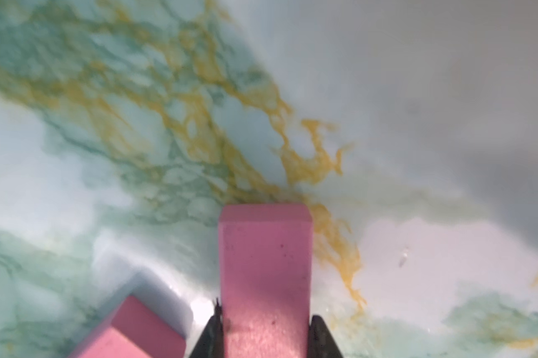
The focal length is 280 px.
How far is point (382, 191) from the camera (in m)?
0.10
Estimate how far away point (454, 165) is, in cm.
9.6
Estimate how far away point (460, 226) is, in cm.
10.2
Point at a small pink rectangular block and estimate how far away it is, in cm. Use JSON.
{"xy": [265, 233], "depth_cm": 7.9}
